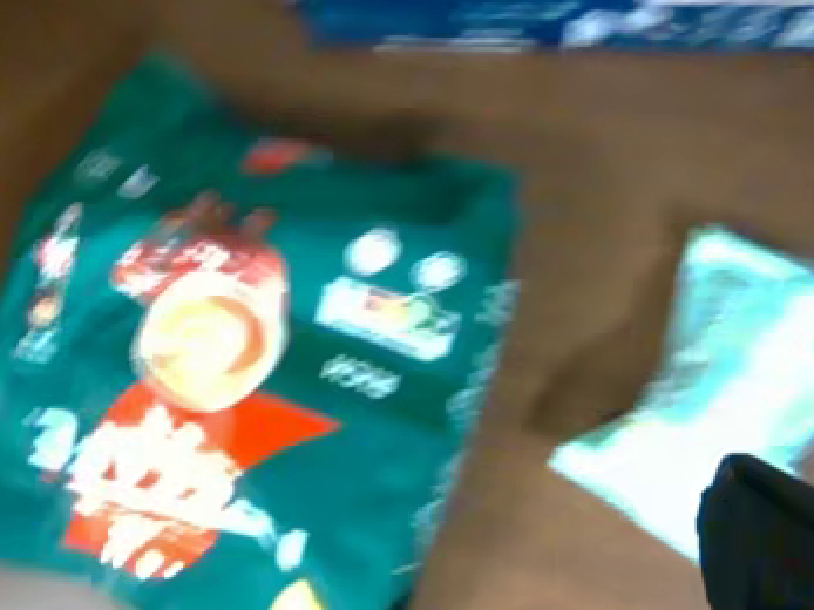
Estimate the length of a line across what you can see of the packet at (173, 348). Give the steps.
Physical span ≈ 20.0 cm
Endpoints: (2, 292), (463, 444)
Apparent span = sqrt((463 - 2)^2 + (444 - 292)^2) = 485 px
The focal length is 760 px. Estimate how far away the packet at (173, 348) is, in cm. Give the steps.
Distance from the camera = focal length * physical span / apparent span = 760 * 20.0 / 485 = 31.3 cm
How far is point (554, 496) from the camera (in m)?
0.32
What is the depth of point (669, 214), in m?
0.34
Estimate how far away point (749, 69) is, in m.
0.34
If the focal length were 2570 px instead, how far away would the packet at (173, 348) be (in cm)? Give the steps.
Distance from the camera = focal length * physical span / apparent span = 2570 * 20.0 / 485 = 106.0 cm
